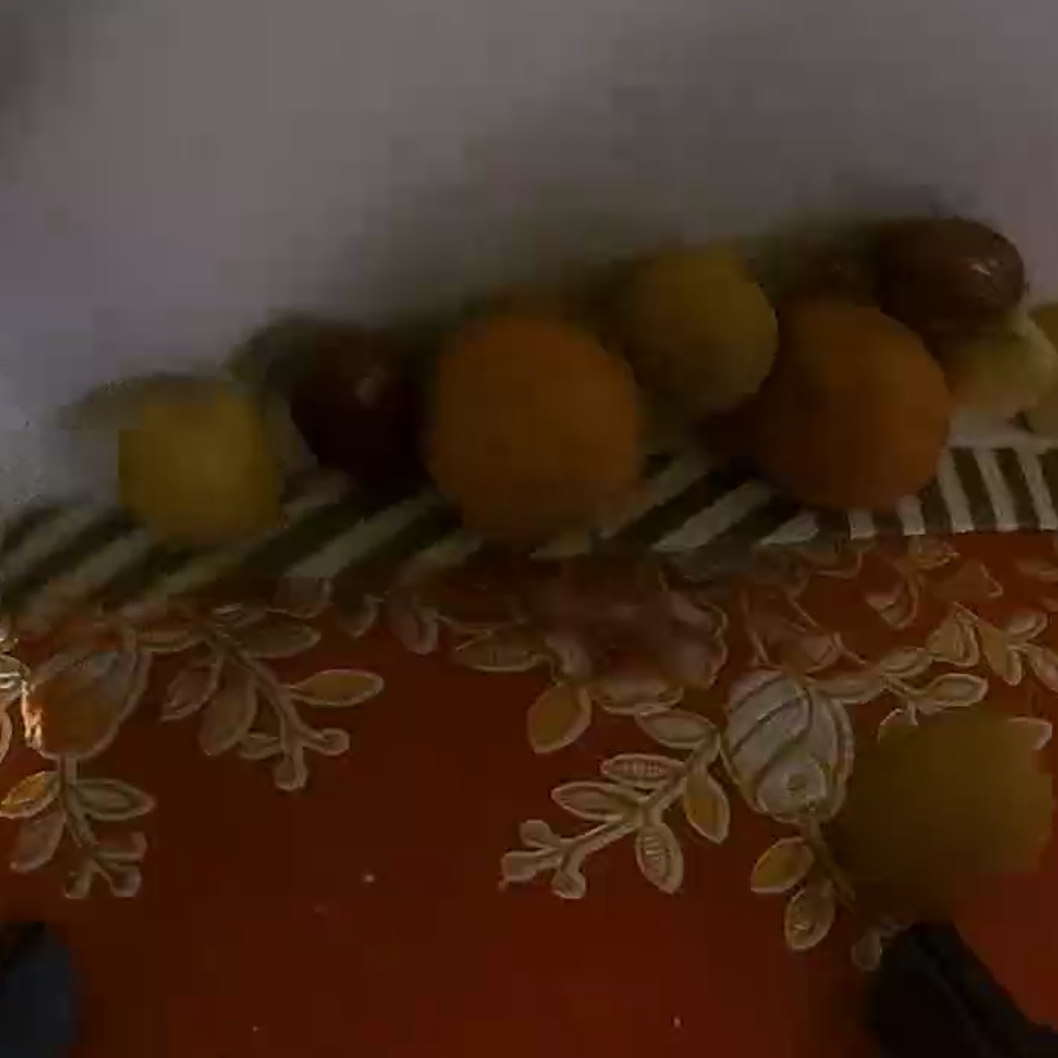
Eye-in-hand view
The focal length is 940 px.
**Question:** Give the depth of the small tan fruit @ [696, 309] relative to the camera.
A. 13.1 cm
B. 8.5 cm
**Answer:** A

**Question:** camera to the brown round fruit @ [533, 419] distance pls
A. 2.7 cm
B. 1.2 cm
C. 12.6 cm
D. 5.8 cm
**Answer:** C

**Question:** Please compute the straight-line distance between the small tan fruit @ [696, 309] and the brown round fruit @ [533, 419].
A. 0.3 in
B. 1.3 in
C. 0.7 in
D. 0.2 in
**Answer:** B

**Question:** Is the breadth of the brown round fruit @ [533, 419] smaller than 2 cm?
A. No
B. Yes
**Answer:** A

